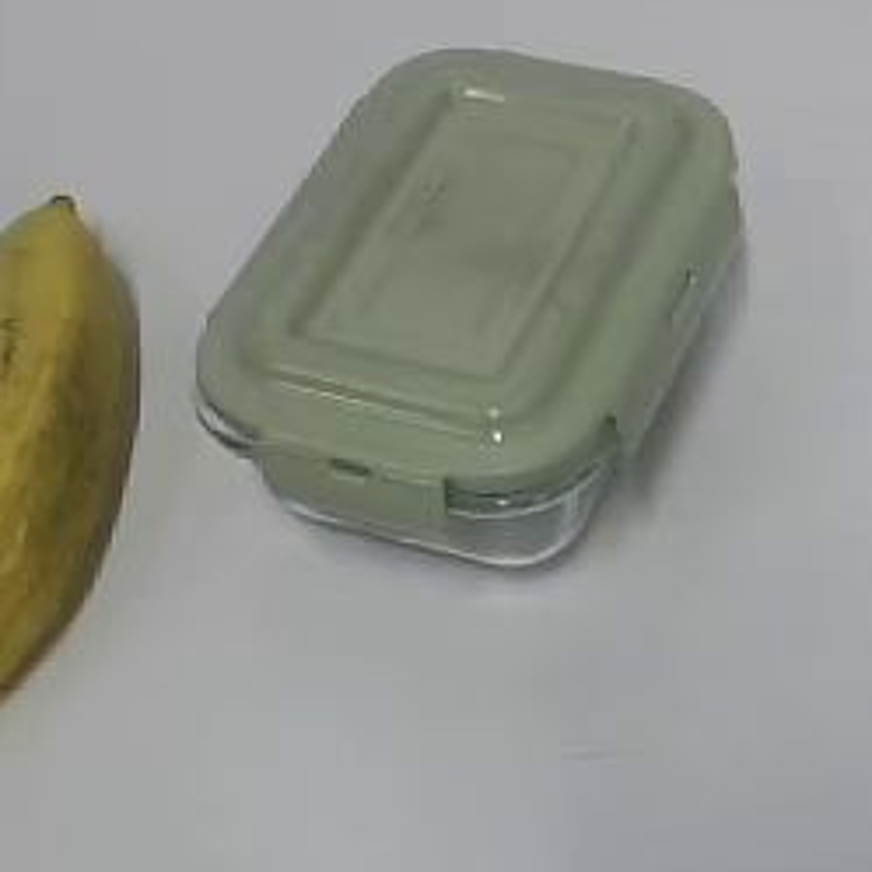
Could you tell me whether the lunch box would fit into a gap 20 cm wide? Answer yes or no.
Yes
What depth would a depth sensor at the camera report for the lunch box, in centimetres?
39.8 cm
